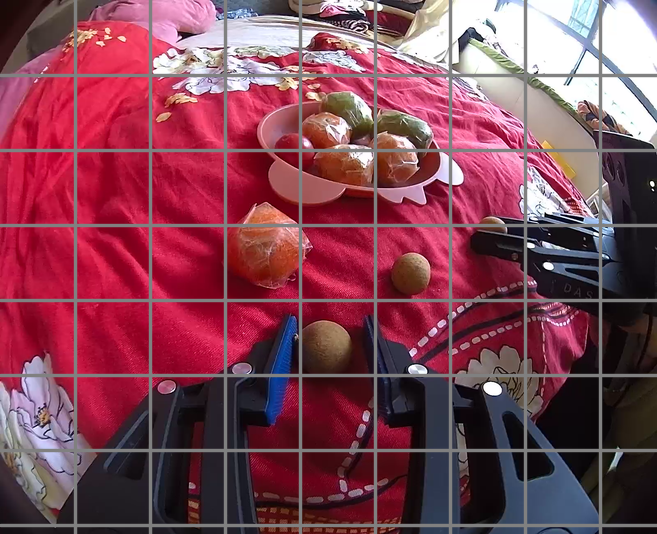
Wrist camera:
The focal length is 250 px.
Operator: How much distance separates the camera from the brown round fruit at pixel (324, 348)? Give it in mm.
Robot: 102 millimetres
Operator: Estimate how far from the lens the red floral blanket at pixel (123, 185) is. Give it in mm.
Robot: 133 millimetres
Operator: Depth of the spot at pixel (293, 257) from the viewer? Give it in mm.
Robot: 118 millimetres
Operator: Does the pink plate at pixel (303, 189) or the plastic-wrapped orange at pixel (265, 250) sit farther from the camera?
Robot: the pink plate
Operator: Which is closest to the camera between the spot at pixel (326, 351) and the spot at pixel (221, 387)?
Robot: the spot at pixel (221, 387)
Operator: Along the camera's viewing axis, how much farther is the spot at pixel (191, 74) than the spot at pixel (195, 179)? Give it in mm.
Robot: 102 millimetres
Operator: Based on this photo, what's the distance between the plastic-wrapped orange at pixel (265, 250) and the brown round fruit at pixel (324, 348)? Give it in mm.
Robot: 49 millimetres
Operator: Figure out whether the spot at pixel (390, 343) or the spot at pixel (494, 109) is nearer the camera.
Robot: the spot at pixel (390, 343)
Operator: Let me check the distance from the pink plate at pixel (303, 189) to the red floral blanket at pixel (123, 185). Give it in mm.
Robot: 137 millimetres
